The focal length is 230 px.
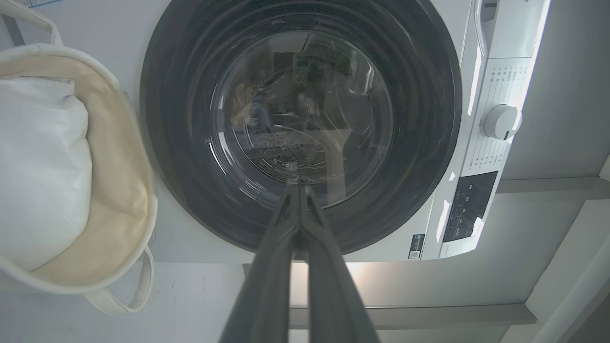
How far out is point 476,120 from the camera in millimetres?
396

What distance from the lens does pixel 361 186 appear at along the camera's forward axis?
0.44 meters

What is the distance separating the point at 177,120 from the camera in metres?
0.36

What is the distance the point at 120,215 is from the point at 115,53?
26.5 centimetres

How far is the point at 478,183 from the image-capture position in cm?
45.1

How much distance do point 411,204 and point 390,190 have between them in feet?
0.14

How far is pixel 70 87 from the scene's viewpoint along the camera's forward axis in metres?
0.35

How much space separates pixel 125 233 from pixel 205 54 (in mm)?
314

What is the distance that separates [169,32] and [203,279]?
3.316ft

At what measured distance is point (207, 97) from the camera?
375 millimetres

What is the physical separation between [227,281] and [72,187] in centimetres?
106.9

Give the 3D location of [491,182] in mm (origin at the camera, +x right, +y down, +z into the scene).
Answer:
(372, 34, 455)

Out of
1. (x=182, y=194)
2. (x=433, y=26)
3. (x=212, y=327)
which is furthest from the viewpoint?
(x=212, y=327)

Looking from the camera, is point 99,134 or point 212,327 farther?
point 212,327

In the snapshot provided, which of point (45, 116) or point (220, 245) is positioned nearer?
point (45, 116)

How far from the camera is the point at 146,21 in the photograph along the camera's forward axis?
0.33 metres

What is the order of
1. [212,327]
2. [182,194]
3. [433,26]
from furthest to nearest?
[212,327] → [182,194] → [433,26]

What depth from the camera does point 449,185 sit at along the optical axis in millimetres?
443

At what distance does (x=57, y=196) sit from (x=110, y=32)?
0.885 feet

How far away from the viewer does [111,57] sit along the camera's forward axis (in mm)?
356

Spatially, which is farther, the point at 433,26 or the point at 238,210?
the point at 238,210

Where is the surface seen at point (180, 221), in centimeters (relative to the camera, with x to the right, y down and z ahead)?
(-26.6, 12.1, 50.5)

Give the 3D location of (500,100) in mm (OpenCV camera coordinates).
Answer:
(339, -112, 393)
